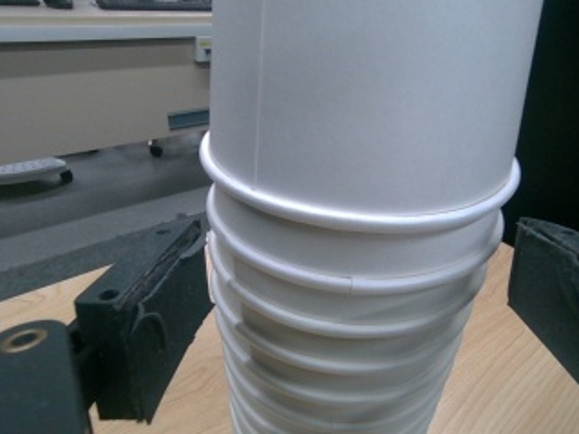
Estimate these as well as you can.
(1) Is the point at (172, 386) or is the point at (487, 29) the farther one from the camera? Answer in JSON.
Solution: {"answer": "point at (172, 386)"}
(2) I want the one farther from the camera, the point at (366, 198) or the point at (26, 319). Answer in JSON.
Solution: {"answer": "point at (26, 319)"}
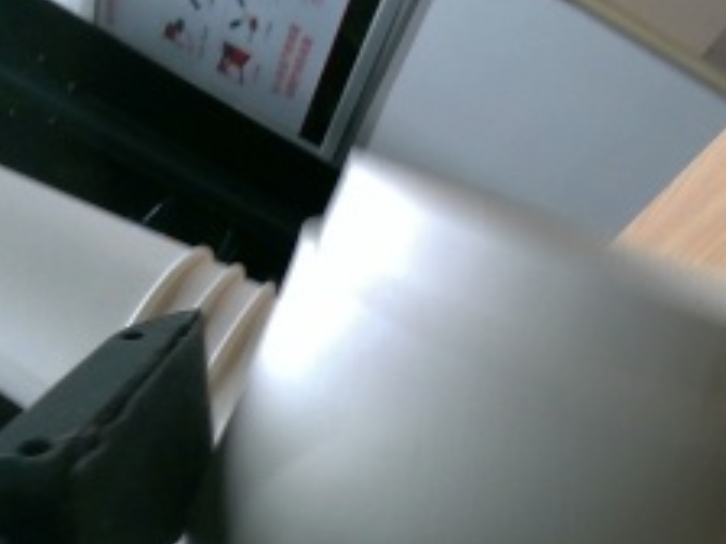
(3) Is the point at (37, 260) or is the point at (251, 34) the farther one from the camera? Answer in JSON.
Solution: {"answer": "point at (251, 34)"}
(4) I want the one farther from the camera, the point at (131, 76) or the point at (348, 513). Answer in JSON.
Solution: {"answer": "point at (131, 76)"}
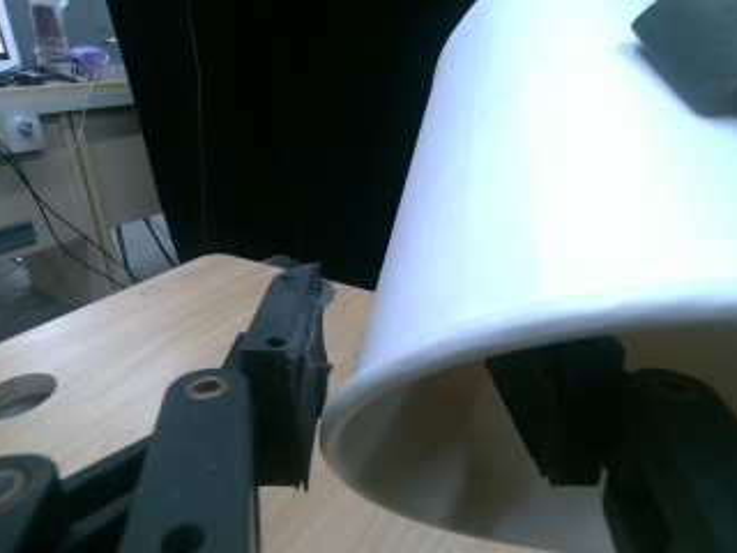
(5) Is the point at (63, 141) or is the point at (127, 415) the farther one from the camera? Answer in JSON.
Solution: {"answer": "point at (63, 141)"}
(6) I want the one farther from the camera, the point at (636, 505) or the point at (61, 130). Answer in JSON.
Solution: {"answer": "point at (61, 130)"}
